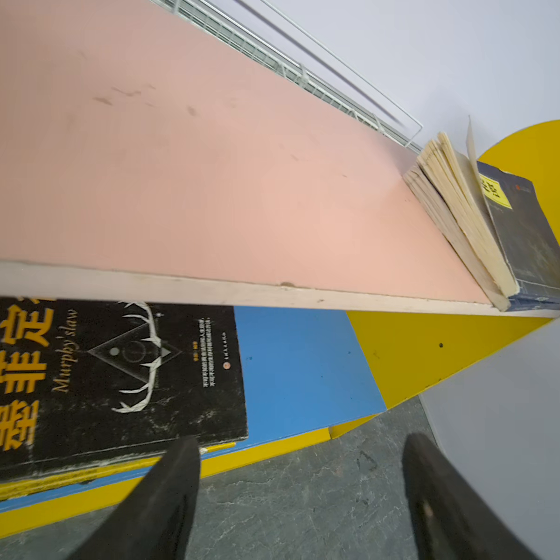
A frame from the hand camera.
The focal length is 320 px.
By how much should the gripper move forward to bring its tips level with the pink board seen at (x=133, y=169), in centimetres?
About 4.8 cm
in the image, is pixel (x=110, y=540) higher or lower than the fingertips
Lower
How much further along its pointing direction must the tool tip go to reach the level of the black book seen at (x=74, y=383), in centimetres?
About 10.8 cm
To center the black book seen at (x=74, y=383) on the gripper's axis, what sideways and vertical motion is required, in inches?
Left: 6.1 in; down: 3.0 in
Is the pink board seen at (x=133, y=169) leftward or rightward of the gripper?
Left
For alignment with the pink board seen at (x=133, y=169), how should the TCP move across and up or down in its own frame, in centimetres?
Left: 5.3 cm; up: 7.0 cm
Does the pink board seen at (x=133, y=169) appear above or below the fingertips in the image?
Above
